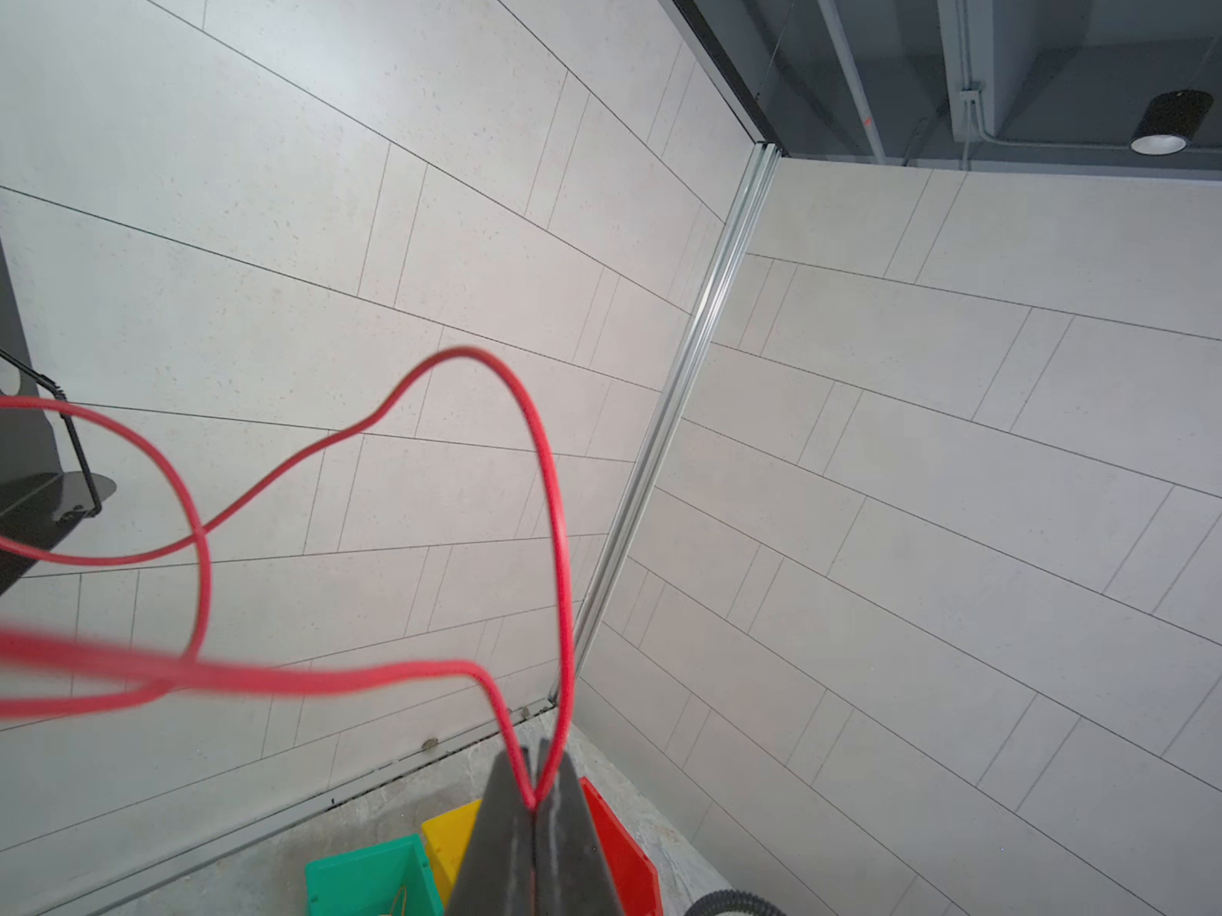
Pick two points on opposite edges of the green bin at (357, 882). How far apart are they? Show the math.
Physical size ≈ 12.0 cm
Edges: (306, 886), (432, 875)
Apparent size = √((432 − 306)² + (886 − 875)²) = 126 px
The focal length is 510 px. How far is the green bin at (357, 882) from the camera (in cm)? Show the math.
Depth = focal length × physical size / apparent size = 510 × 12.0 / 126 = 48.6 cm
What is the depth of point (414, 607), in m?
0.652
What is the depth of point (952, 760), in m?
0.613
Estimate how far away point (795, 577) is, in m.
0.734
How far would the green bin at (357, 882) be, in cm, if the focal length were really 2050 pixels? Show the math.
Depth = focal length × physical size / apparent size = 2050 × 12.0 / 126 = 195.2 cm
